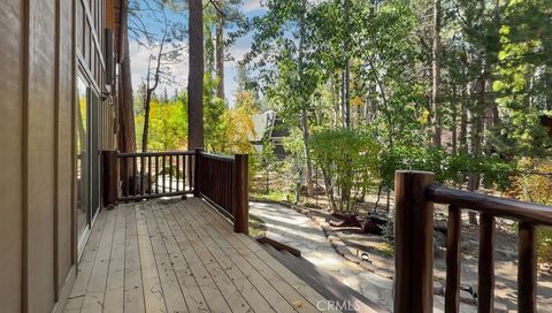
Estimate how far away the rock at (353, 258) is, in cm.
557.4
